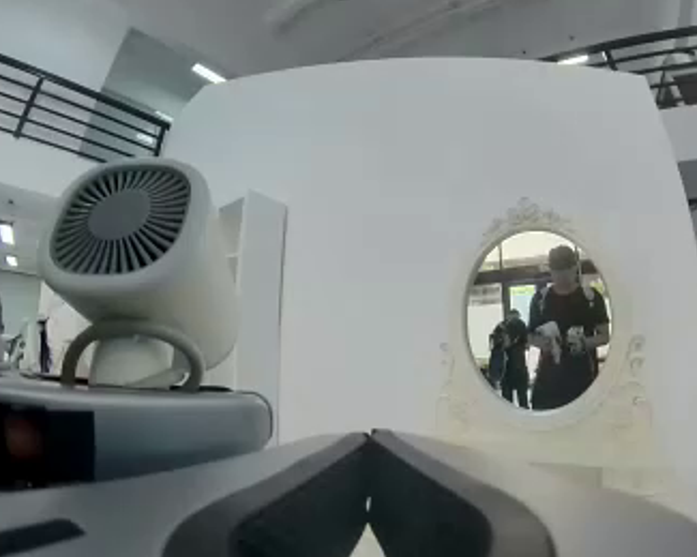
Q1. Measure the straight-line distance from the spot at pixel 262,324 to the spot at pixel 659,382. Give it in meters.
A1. Just about 1.523 m.

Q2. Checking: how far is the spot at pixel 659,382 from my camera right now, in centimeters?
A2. 60.6 cm, roughly.

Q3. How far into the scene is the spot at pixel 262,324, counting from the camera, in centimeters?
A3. I'd estimate 152.6 cm.

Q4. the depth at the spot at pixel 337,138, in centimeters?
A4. The depth is 151.5 cm.

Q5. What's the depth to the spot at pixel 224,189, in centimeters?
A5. The depth is 218.8 cm.

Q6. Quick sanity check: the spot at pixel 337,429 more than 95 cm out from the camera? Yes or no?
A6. Yes

